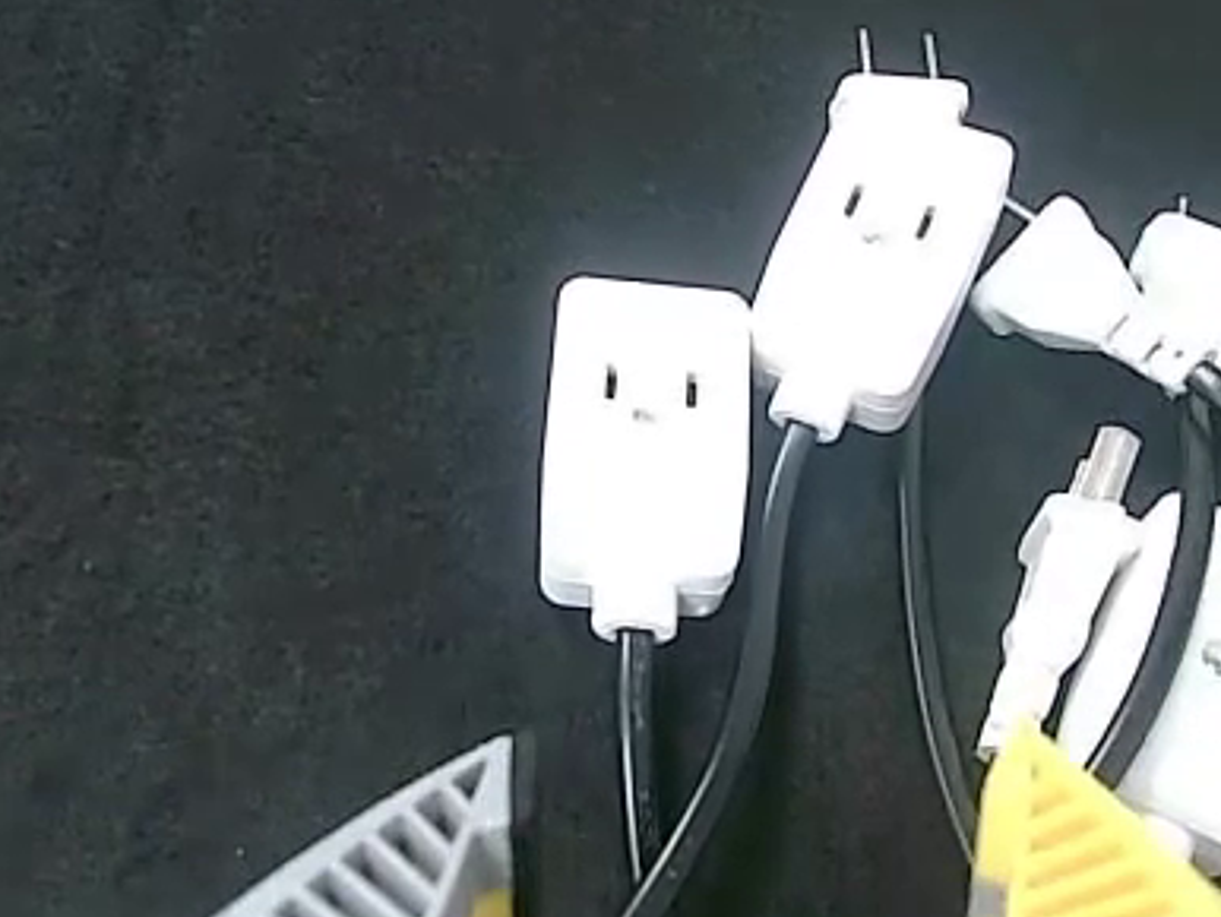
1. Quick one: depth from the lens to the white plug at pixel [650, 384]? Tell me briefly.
I'd estimate 211 mm.
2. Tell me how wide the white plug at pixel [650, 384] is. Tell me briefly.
It's about 29 mm across.
